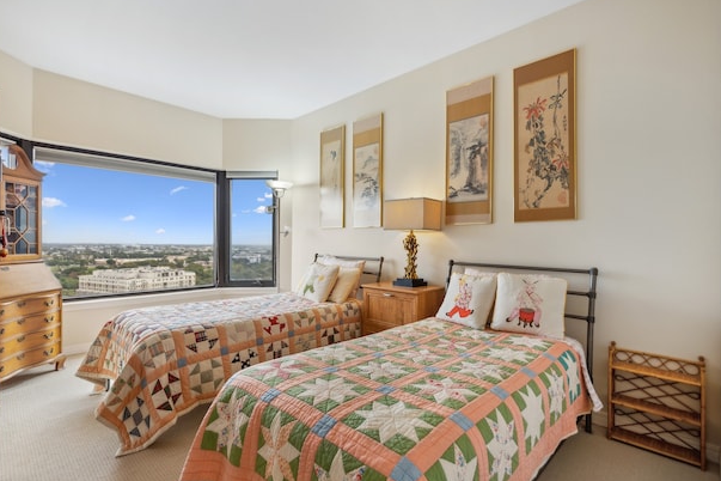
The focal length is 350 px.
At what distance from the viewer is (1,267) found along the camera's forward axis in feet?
10.1

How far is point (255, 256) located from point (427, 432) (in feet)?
14.7

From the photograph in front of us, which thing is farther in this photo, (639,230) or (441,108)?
(441,108)

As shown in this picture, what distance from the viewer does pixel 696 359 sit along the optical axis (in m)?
2.19

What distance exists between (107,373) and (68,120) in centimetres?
291

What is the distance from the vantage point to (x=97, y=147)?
13.4 feet

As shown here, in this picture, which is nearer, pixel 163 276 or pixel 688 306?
pixel 688 306

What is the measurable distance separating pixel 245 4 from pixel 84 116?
8.66 ft

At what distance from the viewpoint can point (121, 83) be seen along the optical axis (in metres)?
3.98

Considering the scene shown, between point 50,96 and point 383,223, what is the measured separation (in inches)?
151

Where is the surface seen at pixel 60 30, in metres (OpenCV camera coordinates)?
(-2.56, -1.79, 2.99)

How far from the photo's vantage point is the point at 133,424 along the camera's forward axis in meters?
2.20

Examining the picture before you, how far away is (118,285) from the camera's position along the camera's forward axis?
440 cm

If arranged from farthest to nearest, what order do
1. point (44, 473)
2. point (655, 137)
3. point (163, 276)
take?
point (163, 276)
point (655, 137)
point (44, 473)

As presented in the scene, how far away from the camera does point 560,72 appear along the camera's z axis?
272 centimetres

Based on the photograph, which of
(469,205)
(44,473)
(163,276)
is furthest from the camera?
(163,276)

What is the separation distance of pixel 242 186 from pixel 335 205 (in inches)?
66.6

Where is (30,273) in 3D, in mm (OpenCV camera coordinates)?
(-3136, 313, 3313)

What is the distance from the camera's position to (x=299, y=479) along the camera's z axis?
1226 millimetres

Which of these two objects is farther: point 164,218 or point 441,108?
point 164,218

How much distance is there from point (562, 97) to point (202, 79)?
140 inches

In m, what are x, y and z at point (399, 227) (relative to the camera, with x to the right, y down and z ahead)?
(0.37, -0.12, 3.33)

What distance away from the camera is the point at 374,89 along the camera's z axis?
4090 mm
